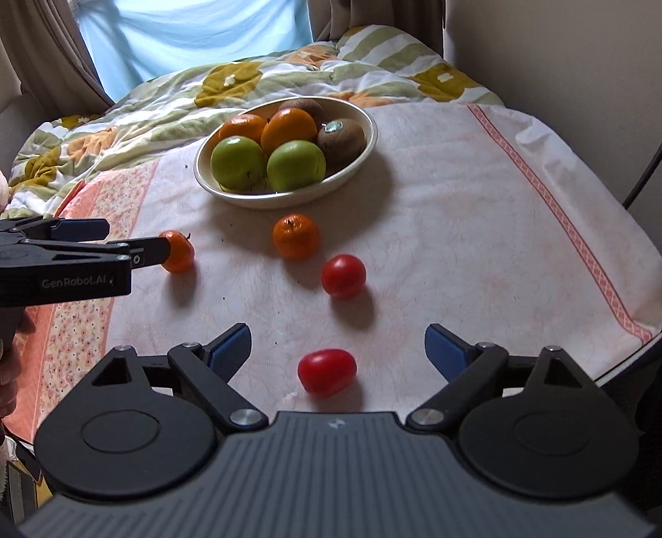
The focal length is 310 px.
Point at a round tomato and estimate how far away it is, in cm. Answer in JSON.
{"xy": [342, 276], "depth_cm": 21.2}
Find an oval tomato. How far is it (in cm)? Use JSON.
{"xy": [327, 371], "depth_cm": 17.4}
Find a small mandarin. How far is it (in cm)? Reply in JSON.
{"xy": [178, 257], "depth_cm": 23.9}
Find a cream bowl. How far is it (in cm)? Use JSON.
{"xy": [373, 135], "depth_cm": 29.4}
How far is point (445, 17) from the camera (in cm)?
103.3
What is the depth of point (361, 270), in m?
0.22
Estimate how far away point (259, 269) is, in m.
0.25
